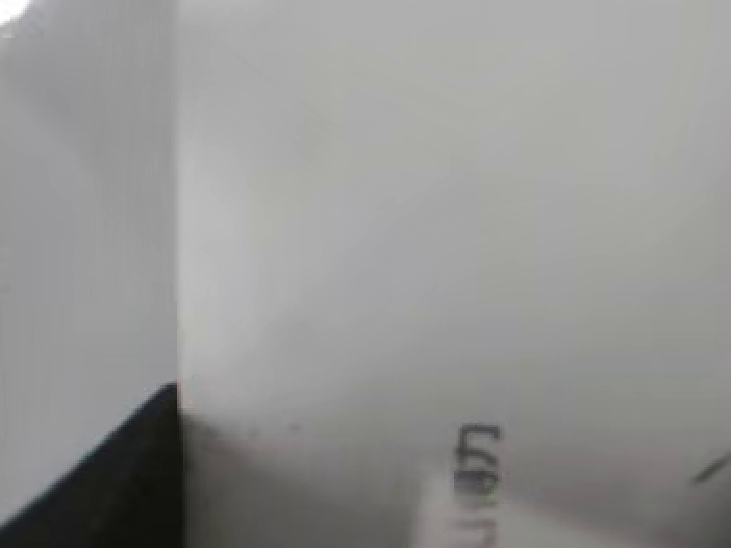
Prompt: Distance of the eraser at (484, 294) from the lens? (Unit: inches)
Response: I'd say 4.2 in.

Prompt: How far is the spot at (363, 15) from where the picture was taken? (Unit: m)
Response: 0.105 m.

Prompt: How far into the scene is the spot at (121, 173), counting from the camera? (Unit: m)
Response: Maybe 0.160 m.

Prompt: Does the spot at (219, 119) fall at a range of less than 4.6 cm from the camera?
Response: No

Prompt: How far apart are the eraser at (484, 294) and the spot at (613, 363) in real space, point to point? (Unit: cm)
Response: It's about 1.6 cm.

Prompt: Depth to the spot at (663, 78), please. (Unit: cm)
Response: Around 10.2 cm.

